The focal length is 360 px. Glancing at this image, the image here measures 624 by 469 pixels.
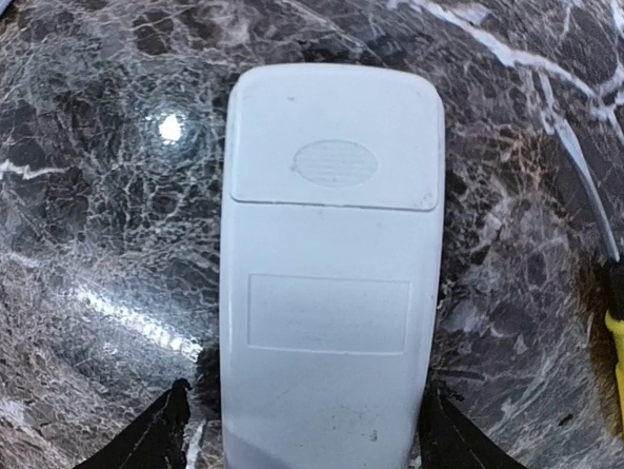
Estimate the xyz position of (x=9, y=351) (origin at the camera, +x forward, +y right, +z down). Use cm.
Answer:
(10.6, -12.3, 4.9)

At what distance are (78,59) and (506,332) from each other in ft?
0.559

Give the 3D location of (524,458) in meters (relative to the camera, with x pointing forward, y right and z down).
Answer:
(0.102, 0.081, 0.085)

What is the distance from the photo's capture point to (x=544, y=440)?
0.333ft

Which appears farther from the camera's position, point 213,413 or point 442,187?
point 213,413

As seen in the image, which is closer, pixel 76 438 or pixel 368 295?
pixel 368 295

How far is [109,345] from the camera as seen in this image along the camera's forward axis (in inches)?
4.07

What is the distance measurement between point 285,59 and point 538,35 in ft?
0.284

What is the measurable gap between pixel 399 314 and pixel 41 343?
0.126 metres

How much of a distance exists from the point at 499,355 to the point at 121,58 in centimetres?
15.6

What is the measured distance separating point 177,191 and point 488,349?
4.19 inches

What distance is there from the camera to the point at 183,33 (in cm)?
9.6

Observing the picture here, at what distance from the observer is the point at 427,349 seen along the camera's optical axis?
83 mm

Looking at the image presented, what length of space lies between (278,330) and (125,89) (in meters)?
0.087

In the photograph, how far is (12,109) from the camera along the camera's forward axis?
0.100m

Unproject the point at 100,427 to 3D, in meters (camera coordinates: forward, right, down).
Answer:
(0.106, -0.079, 0.073)

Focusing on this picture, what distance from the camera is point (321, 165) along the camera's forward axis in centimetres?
7.9

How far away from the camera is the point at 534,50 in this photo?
0.093m

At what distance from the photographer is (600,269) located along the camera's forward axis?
9.7 centimetres

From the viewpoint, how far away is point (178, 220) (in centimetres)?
10.0
